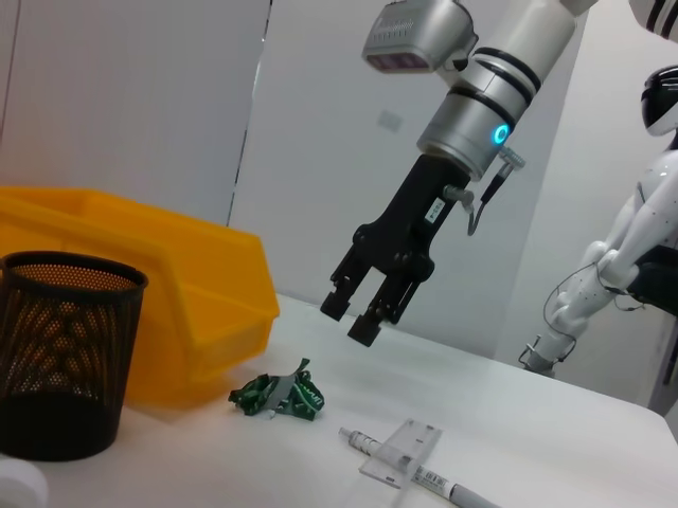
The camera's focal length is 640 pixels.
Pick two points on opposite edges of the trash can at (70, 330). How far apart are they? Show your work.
Real span: about 12.9 cm
Edges: (60, 461), (76, 254)
Span in the image = sqrt((76 - 60)^2 + (461 - 254)^2) = 208 px
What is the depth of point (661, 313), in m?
2.220
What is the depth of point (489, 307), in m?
0.828
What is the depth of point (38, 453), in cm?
36.8
